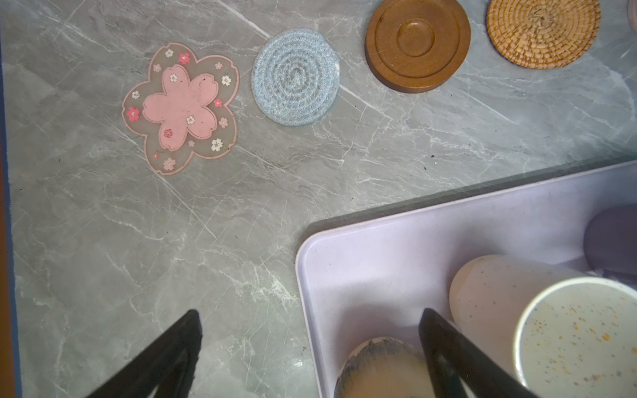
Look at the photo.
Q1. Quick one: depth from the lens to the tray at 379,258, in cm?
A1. 23.8

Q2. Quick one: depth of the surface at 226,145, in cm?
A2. 26.5

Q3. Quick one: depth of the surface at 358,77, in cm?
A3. 25.7

